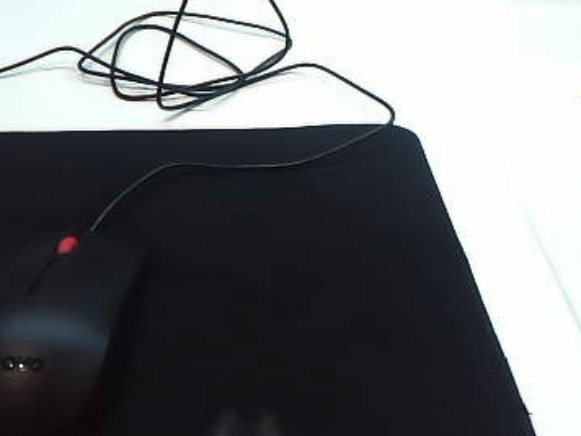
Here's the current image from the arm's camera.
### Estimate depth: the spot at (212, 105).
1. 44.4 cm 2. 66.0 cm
1.

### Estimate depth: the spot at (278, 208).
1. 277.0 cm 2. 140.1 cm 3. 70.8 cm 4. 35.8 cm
4.

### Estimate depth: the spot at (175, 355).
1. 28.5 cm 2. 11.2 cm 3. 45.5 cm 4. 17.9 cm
1.

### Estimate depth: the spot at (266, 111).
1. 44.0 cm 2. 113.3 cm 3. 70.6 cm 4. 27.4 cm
1.

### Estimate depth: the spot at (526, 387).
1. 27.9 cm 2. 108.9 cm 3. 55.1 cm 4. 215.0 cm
1.

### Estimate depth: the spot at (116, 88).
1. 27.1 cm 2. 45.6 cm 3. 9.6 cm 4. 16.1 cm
2.

